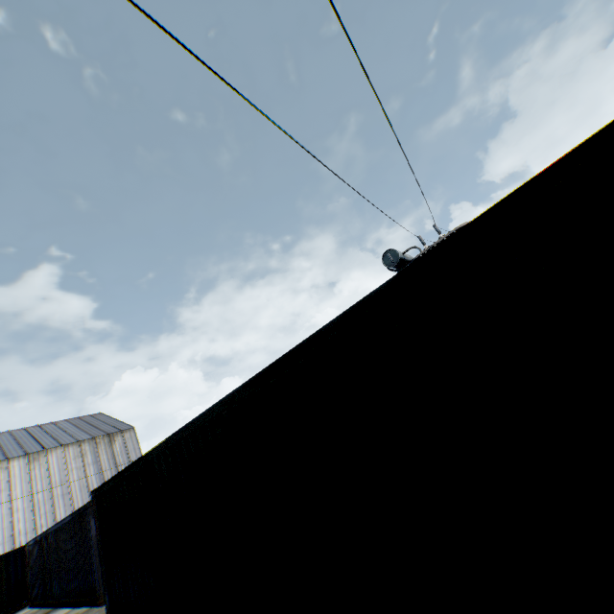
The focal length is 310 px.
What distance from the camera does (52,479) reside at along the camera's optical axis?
30.9m

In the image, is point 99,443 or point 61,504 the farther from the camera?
point 99,443

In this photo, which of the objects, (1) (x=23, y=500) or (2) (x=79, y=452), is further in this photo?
(2) (x=79, y=452)

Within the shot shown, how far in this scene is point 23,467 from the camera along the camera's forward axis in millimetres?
30266

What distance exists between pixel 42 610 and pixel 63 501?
21.7 m

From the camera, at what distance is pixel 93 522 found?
10.3m

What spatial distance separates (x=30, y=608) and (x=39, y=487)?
61.9 ft

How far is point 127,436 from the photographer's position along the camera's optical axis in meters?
37.6

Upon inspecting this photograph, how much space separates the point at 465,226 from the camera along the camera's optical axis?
2570 mm

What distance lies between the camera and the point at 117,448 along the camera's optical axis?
118 feet

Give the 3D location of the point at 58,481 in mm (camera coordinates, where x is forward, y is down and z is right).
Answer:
(31016, 17592, -25152)

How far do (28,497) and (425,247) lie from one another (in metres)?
40.7

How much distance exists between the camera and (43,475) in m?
30.7

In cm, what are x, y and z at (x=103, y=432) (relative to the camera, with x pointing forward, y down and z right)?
(3738, 1524, -2482)

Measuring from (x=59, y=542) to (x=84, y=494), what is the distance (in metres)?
24.0

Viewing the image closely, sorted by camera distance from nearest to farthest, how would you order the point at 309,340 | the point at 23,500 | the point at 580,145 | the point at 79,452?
the point at 580,145 → the point at 309,340 → the point at 23,500 → the point at 79,452

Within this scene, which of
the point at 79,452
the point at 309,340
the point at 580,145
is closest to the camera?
the point at 580,145

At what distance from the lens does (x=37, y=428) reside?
131ft

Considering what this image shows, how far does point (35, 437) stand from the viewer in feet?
118

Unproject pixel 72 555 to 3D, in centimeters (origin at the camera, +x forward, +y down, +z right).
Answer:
(1171, 950, -895)

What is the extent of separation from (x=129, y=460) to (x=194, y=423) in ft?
129

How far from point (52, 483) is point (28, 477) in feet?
6.98
